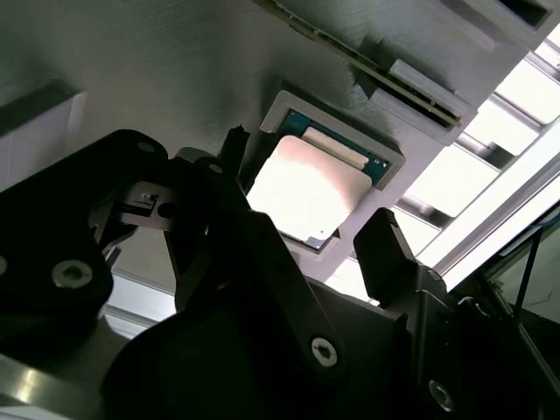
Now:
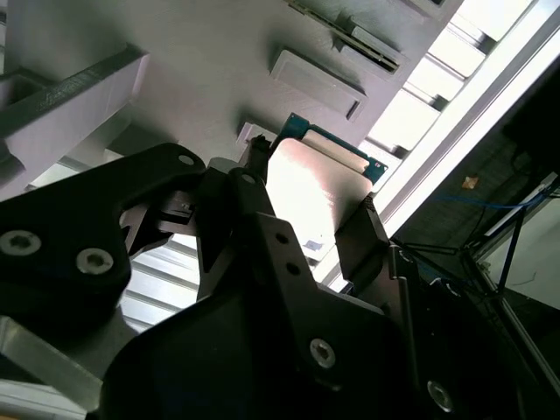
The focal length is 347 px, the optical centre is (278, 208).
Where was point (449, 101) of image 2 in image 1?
[515, 157]
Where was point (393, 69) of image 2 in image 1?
[449, 124]
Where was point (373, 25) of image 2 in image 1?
[414, 53]
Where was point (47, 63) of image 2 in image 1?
out of view
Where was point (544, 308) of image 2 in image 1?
[558, 327]
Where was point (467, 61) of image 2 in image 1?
[549, 103]
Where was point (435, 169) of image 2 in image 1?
[485, 240]
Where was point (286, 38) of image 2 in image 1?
[285, 70]
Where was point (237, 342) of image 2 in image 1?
on the gripper
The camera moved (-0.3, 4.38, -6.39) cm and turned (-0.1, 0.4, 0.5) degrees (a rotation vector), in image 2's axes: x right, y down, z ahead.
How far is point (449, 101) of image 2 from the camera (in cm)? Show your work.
Match in image 1: (515, 157)
Lens distortion: small
Corrected for the turn = (515, 157) rotated by (0.1, -0.4, -0.5) degrees = (511, 155)
Parallax in x = 511 − 449 = 62 px
Pixels from centre = 511 − 278 = 233 px
Depth = (focal length × move right − pixels from centre × move ahead) / parallax = (347 × (-0.3) − 233 × (-6.39)) / 62 = (-104.1 − (-1488.87)) / 62 = 1384.77 / 62 = 22.3 cm
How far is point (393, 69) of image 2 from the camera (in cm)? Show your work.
Match in image 1: (449, 124)
Lens distortion: small
Corrected for the turn = (449, 124) rotated by (0.1, -0.4, -0.5) degrees = (445, 122)
Parallax in y = 122 − 69 = 53 px
Pixels from centre = 122 − 208 = -86 px
Depth = (focal length × move down − pixels from centre × move ahead) / parallax = (347 × 4.38 − (-86) × (-6.39)) / 53 = (1519.86 − 549.54) / 53 = 970.32 / 53 = 18.3 cm
